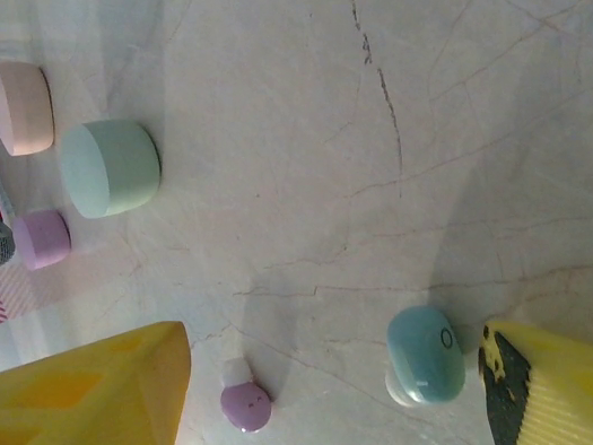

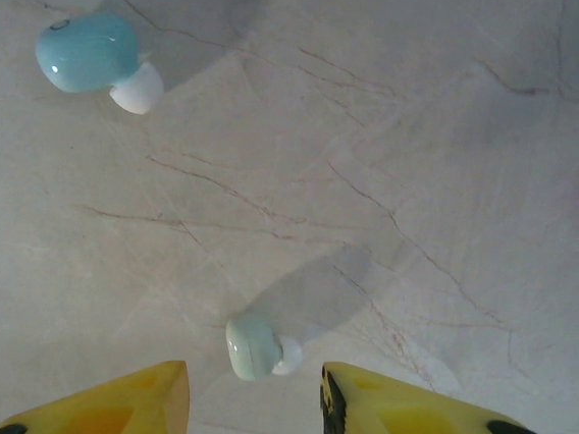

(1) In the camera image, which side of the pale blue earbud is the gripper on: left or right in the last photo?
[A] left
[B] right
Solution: [B] right
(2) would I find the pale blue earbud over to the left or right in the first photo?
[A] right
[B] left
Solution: [A] right
